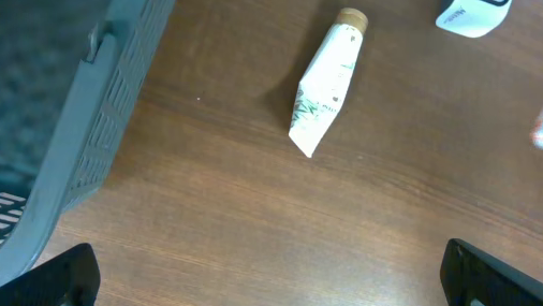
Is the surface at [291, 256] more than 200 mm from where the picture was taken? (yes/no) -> yes
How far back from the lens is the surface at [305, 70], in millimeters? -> 512
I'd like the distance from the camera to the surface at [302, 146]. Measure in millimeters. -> 474
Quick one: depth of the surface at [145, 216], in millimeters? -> 450
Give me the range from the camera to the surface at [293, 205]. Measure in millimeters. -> 490
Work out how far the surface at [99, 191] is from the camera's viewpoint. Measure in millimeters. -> 440
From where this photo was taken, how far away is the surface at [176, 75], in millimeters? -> 472
